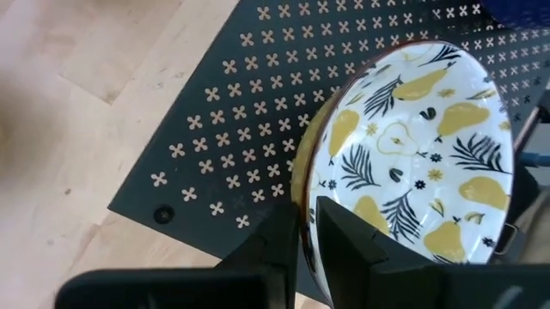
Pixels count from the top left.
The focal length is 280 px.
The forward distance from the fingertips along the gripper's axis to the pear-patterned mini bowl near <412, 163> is 1.8 inches.
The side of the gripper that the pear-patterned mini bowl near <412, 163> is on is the right.
